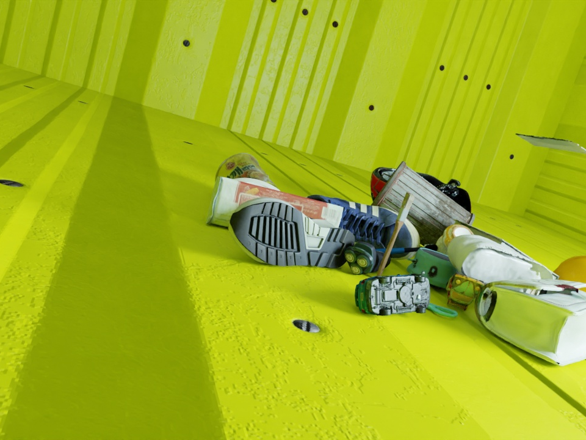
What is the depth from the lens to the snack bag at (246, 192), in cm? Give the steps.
Opposite edges: (212, 201), (342, 210)
Physical size across the line of sight ≈ 21.7 cm
Size in the image = sqrt((342 - 212)^2 + (210 - 201)^2) = 130 px
Focal length ≈ 560 px
Depth = focal length * physical size / size in the image = 560 * 21.7 / 130 = 93.5 cm
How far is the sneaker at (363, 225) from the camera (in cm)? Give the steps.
Opposite edges: (308, 197), (415, 228)
Physical size across the line of sight ≈ 20.4 cm
Size in the image = sqrt((415 - 308)^2 + (228 - 197)^2) = 111 px
Depth = focal length * physical size / size in the image = 560 * 20.4 / 111 = 102.9 cm
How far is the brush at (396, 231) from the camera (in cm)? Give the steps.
Opposite edges: (410, 193), (379, 276)
Physical size across the line of sight ≈ 13.8 cm
Size in the image = sqrt((410 - 379)^2 + (276 - 193)^2) = 89 px
Depth = focal length * physical size / size in the image = 560 * 13.8 / 89 = 86.8 cm
